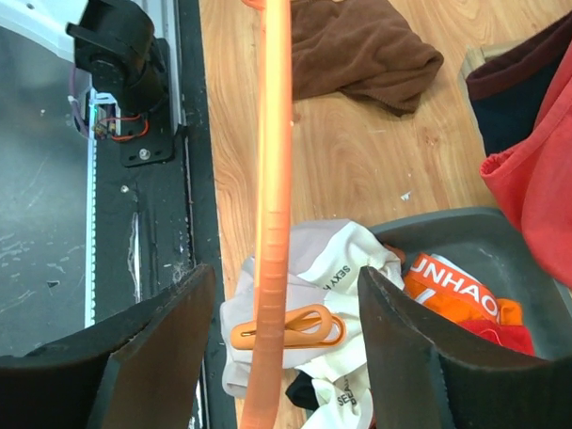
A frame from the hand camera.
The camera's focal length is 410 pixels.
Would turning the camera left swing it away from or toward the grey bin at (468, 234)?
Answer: away from
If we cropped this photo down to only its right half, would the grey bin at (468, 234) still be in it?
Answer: yes
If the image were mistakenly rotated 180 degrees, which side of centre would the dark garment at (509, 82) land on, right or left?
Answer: left
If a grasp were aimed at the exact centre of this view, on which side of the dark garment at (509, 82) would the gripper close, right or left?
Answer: left
